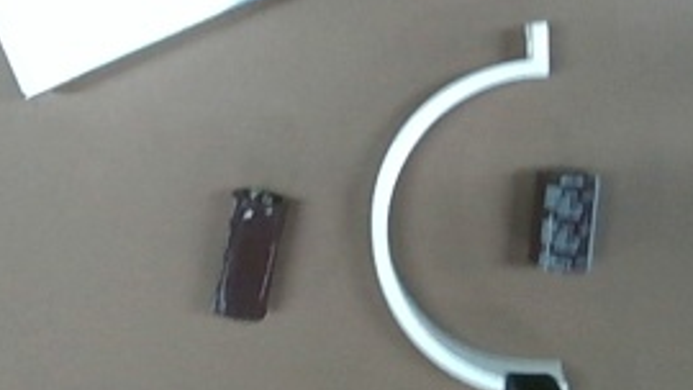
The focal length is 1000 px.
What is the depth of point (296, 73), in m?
0.51
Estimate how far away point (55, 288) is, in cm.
52.8
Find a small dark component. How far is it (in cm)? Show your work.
Pixel: (260, 209)
Edge pixels: (237, 319), (263, 191)
Span in the image = √((263 − 237)² + (319 − 191)²) = 131 px
True span ≈ 6.5 cm
Distance from the camera = focal length × true span / span in the image = 1000 × 6.5 / 131 = 49.6 cm
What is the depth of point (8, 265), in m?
0.53
